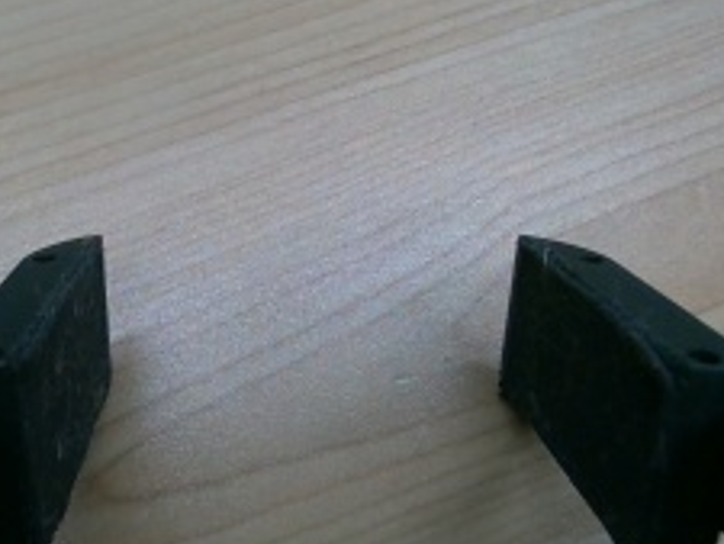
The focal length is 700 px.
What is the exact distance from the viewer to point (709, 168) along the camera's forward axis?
14.2 cm

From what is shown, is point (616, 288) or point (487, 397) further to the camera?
point (487, 397)

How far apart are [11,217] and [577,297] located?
9.2 cm

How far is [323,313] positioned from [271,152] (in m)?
0.034

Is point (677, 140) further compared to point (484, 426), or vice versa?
point (677, 140)

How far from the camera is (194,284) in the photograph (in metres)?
0.115

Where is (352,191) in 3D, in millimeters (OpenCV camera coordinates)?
(-2, -15, 129)

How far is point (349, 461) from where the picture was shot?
0.348 feet

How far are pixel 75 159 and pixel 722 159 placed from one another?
0.122m

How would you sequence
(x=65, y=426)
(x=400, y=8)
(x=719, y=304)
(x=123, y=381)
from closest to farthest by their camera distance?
1. (x=65, y=426)
2. (x=123, y=381)
3. (x=719, y=304)
4. (x=400, y=8)

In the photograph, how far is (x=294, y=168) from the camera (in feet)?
0.423

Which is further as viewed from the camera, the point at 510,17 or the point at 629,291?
the point at 510,17

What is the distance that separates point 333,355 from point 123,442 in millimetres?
35

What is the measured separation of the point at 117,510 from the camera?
0.097m

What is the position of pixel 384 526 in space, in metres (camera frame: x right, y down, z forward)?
(0.003, 0.036, 0.103)

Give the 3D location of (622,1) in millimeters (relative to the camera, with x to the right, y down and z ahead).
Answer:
(56, -59, 162)

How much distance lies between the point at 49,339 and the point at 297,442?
4.7 centimetres

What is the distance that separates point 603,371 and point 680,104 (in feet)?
0.296

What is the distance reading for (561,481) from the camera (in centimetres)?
11.0

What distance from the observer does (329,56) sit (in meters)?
0.143

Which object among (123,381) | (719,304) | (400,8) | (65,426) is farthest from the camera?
(400,8)

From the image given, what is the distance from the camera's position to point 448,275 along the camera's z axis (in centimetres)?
12.4

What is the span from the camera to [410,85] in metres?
0.142
